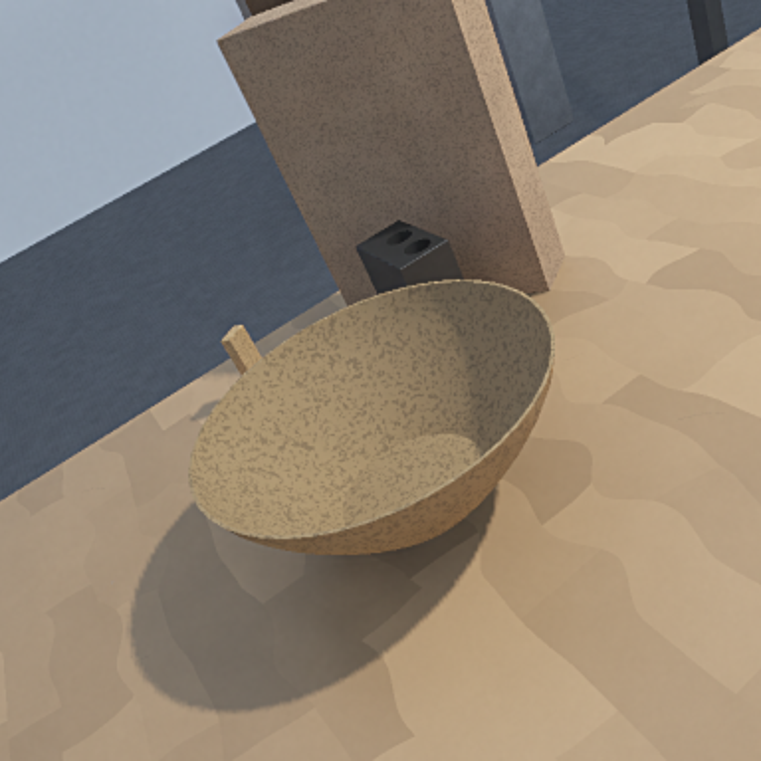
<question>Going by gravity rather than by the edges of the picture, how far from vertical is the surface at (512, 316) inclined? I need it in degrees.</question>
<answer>29</answer>
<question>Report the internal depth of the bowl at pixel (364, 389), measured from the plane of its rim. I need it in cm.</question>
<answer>7</answer>
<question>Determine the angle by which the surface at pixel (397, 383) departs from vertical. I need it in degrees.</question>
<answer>43</answer>
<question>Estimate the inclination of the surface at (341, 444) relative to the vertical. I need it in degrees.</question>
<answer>45</answer>
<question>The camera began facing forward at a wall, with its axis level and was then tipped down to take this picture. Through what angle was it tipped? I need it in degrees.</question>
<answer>30</answer>
